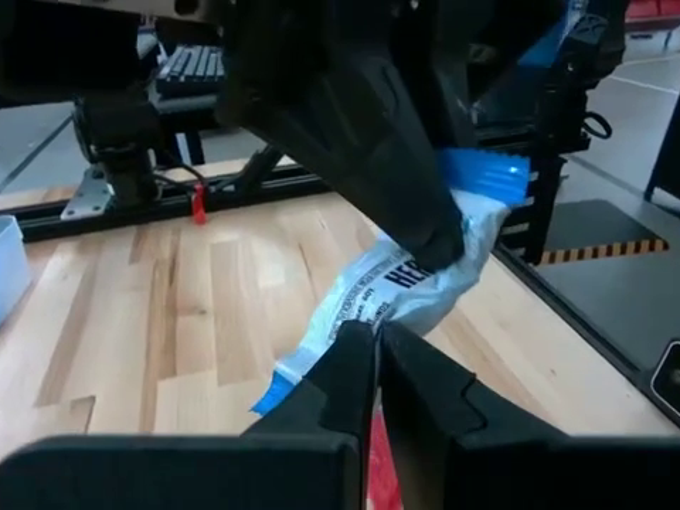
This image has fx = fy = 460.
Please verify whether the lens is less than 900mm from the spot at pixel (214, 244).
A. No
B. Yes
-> B
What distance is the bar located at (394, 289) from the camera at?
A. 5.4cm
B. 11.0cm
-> B
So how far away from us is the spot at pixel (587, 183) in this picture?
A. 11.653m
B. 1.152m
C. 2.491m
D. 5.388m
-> C
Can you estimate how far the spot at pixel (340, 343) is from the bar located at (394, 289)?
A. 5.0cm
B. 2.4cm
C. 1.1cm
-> B
